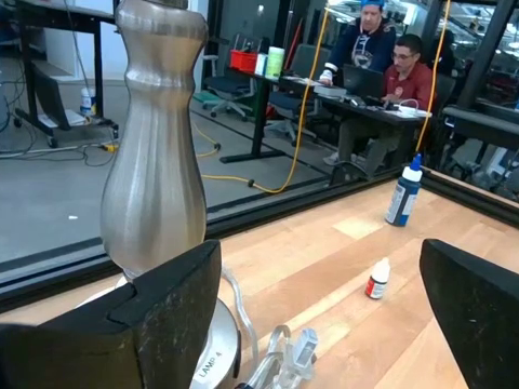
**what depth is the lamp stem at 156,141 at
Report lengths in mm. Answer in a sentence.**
Relative to the camera, the lamp stem at 156,141 sits at a depth of 167 millimeters.

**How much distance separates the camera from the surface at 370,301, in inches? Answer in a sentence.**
From the lens, the surface at 370,301 is about 14.6 inches away.

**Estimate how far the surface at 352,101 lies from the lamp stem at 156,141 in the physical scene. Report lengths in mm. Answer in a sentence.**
Measured in 3D, the distance from the lamp stem at 156,141 to the surface at 352,101 is 1988 millimeters.

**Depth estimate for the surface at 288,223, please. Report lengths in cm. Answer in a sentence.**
The surface at 288,223 is at a depth of 50.4 centimeters.

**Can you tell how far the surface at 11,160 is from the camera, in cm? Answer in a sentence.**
Measured from the camera, the surface at 11,160 is 243.1 centimeters away.

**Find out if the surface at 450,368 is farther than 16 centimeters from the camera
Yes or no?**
yes

